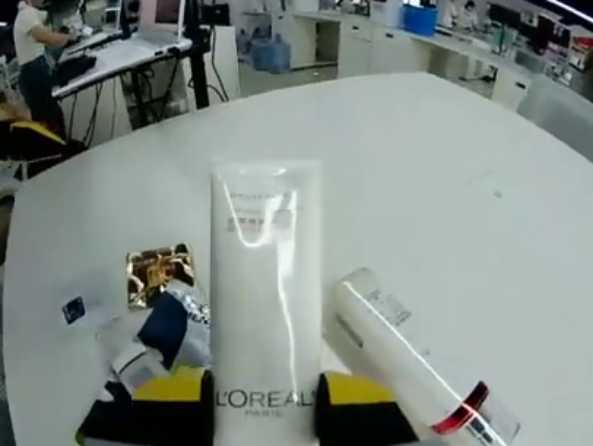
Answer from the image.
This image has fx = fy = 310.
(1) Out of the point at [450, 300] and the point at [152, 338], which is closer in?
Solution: The point at [152, 338].
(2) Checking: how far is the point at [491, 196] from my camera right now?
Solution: 36.3 cm.
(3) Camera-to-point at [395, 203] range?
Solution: 33.6 cm.
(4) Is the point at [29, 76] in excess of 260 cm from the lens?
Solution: No.
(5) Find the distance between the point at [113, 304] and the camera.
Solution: 22.1 cm.
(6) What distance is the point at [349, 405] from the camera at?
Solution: 8.1 cm.
